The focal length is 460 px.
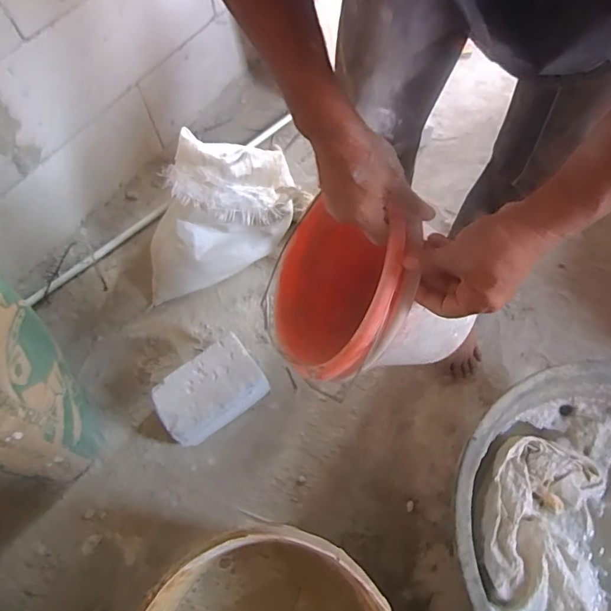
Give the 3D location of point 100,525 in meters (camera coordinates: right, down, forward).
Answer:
(-0.355, 0.381, 0.792)

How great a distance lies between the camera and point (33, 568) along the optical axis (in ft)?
2.486

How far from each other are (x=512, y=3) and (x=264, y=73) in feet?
3.802

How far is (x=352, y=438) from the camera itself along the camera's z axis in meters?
0.870

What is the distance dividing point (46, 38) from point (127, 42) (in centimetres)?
17.7

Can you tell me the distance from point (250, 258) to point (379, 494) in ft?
1.771

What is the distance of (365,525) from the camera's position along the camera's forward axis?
79.4cm

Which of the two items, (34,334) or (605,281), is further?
(605,281)

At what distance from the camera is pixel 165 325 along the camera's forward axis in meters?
0.982

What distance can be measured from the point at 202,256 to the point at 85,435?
0.406 metres

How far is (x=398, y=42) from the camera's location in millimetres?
519

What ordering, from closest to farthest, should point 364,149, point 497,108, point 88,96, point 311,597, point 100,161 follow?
point 364,149, point 311,597, point 88,96, point 100,161, point 497,108

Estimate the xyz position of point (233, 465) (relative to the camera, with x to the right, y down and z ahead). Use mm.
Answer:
(-134, 299, 853)

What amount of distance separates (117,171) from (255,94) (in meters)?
0.459

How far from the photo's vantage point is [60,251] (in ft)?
3.464

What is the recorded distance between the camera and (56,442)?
752 mm

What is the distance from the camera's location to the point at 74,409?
80.0 cm

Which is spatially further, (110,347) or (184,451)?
(110,347)

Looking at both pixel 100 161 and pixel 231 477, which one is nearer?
pixel 231 477

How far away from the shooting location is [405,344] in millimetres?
492

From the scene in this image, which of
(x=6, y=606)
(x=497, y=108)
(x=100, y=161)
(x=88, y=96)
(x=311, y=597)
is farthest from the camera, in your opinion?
(x=497, y=108)

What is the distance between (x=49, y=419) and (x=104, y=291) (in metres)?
0.354

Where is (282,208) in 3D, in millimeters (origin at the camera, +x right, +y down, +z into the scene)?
(-46, -198, 932)
